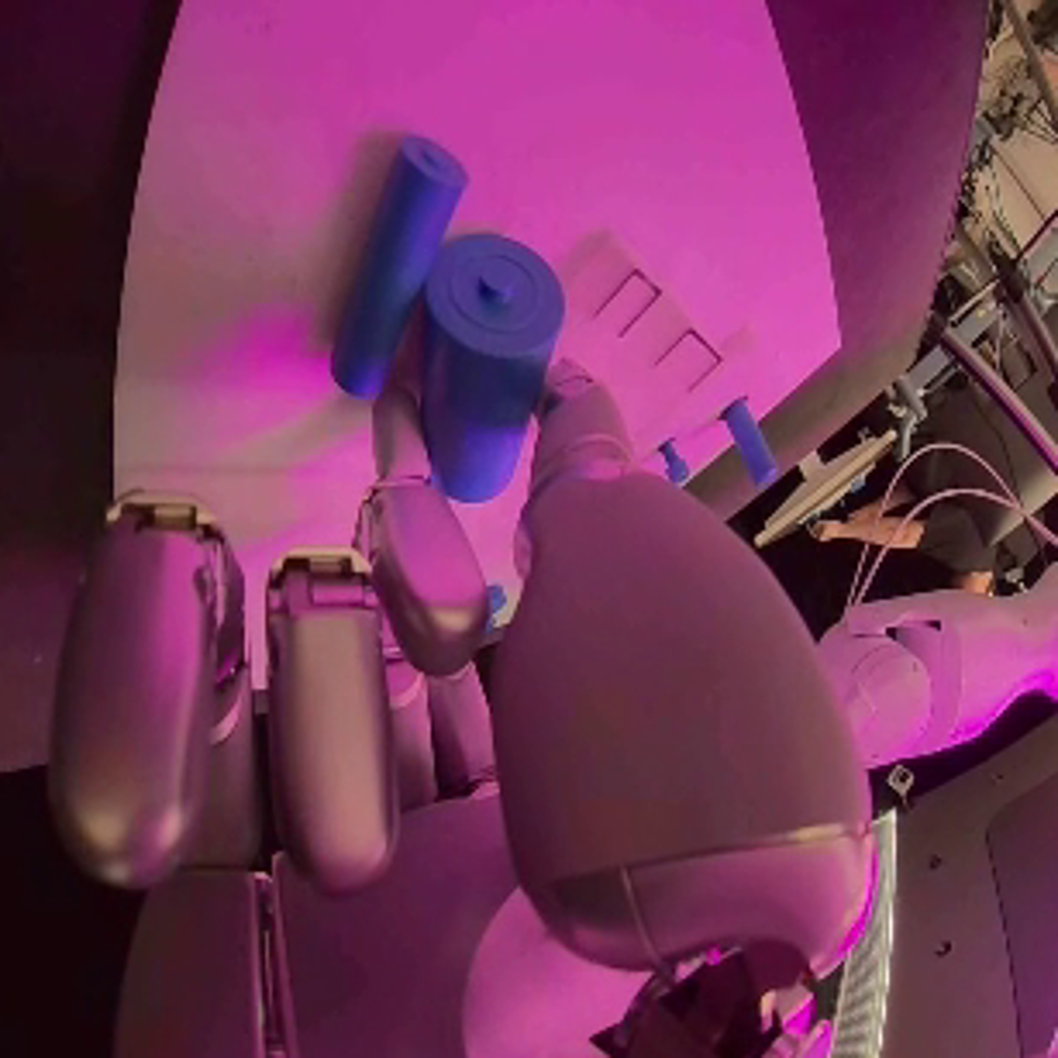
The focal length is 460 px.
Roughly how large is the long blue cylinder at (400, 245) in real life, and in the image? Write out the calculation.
True size ≈ 5.1 cm
Endpoints: (343, 386), (440, 147)
Size in the image = √((440 - 343)² + (386 - 147)²) = 258 px
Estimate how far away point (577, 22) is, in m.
0.072
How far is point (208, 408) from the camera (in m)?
0.106
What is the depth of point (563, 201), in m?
0.107
